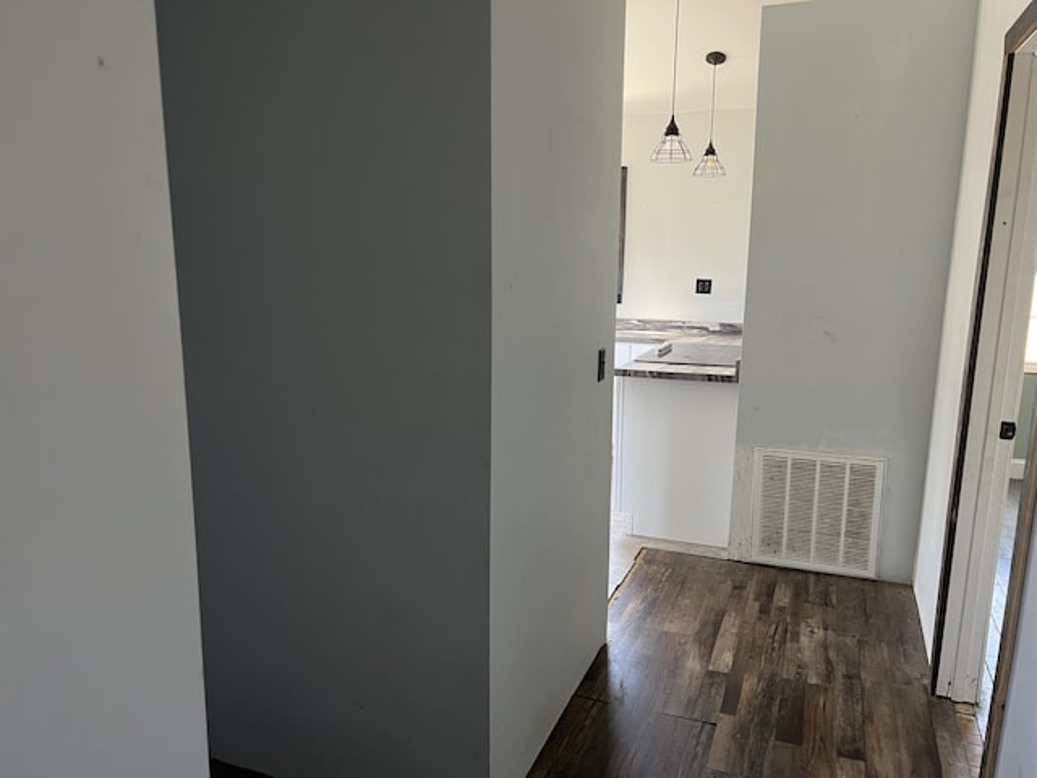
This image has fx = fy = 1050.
(1) Width of the white wall vent cover please. (in m) Roughly is fine.
Solution: 0.6 m or so.
(2) Looking at this photo, what's the depth of the white wall vent cover? (in m) Roughly is fine.
Solution: Approximately 4.4 m.
